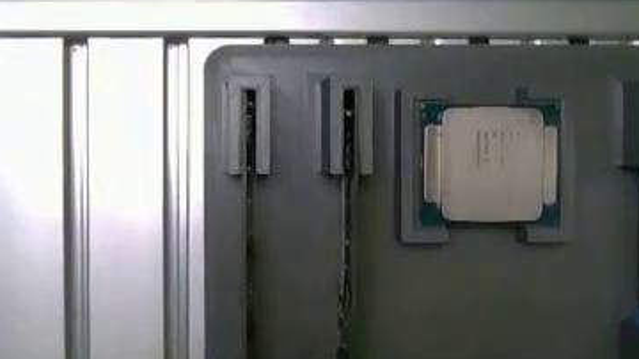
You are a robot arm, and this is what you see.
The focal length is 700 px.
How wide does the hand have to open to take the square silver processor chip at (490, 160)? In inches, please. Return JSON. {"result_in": 1.9}
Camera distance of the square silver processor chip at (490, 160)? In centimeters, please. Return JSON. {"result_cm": 25.3}
